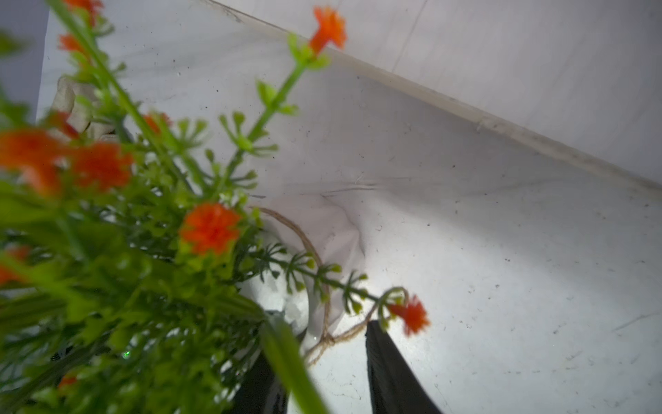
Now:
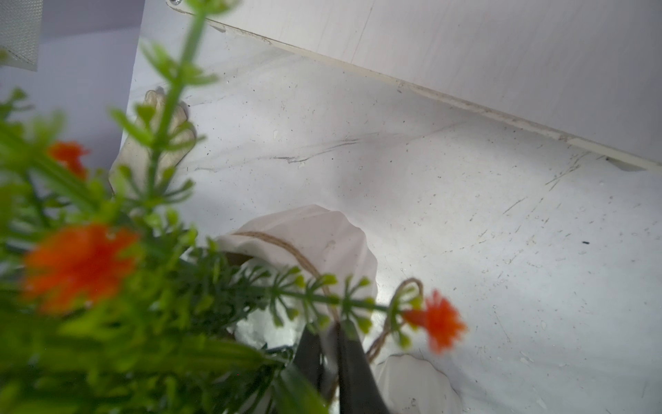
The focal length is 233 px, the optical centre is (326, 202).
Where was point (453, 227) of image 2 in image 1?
[524, 337]
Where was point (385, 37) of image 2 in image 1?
[472, 27]
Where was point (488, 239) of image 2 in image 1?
[581, 365]
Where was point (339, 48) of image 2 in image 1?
[371, 40]
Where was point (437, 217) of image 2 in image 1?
[498, 319]
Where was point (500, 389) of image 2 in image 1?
out of view
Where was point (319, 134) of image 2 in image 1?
[317, 168]
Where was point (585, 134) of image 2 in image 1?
out of view
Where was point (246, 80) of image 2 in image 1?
[206, 74]
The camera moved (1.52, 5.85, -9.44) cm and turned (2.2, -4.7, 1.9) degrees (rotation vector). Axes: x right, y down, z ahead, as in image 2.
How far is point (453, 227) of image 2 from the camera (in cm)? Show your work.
Same point in image 1: (524, 337)
Lens distortion: small, but non-square pixels can throw off triangulation
Estimated depth ≈ 22.7 cm
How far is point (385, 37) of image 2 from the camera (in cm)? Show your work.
Same point in image 1: (472, 27)
Lens distortion: small, but non-square pixels can throw off triangulation
Estimated depth ≈ 18.1 cm
